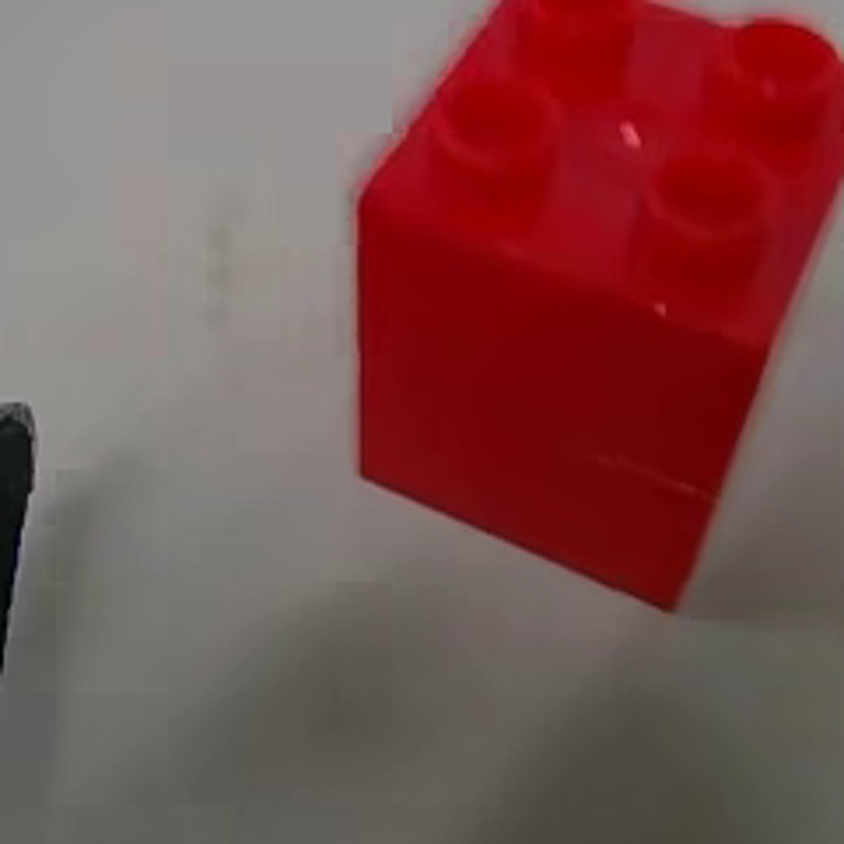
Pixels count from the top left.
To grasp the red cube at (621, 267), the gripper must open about 3.0 centimetres.
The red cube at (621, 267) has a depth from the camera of 9.1 centimetres.
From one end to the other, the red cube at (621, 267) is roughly 4.5 centimetres.
